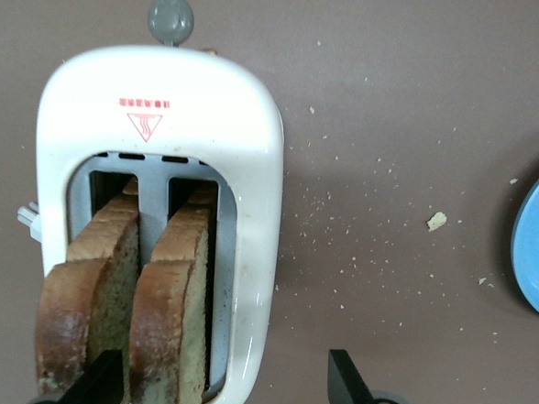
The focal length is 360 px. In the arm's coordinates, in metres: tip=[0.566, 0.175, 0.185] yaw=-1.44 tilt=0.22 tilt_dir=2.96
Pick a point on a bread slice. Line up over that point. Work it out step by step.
Bread slice: at (87, 292)
Spot straight below the gripper: (234, 319)
Offset right in the image ≈ -0.050 m
Offset up in the image ≈ 0.043 m
Image right, in the arm's axes = (cos(yaw), sin(yaw)) = (cos(-1.44), sin(-1.44)) = (0.130, -0.991)
Image up, in the arm's axes = (-sin(yaw), cos(yaw)) = (0.991, 0.130)
Move = offset right · image right + offset up · image up = -0.050 · (0.130, -0.991) + 0.043 · (0.991, 0.130) = (0.036, 0.055) m
New position = tip + move = (0.566, 0.175) + (0.036, 0.055) = (0.602, 0.230) m
Length of the move = √(0.036² + 0.055²) = 0.066 m
Already lined up (within 0.02 m)? 0.066 ≥ 0.02, so no
